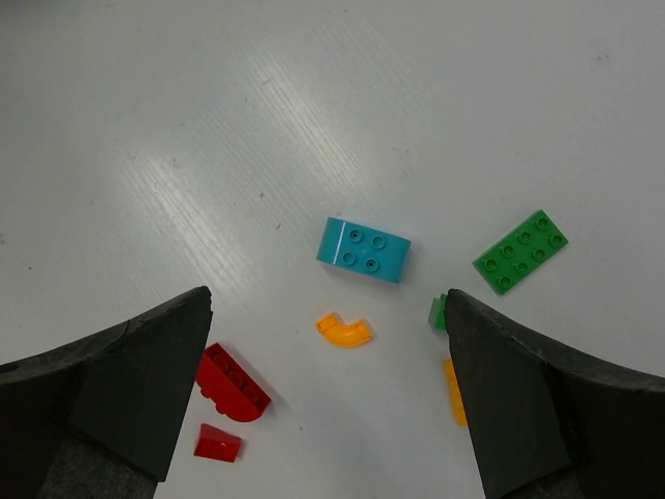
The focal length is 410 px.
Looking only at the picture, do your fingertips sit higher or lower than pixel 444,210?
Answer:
lower
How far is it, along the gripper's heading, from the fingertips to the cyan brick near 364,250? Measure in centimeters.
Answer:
about 9.5 cm
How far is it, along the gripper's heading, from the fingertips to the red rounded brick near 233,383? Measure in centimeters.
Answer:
about 3.2 cm
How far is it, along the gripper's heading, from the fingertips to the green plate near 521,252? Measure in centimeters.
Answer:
about 10.9 cm
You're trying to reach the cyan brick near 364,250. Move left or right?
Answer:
right
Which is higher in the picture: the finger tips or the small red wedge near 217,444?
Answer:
the finger tips
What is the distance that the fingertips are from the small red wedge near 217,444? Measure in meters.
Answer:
about 0.221 m
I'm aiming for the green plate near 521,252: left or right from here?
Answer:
right
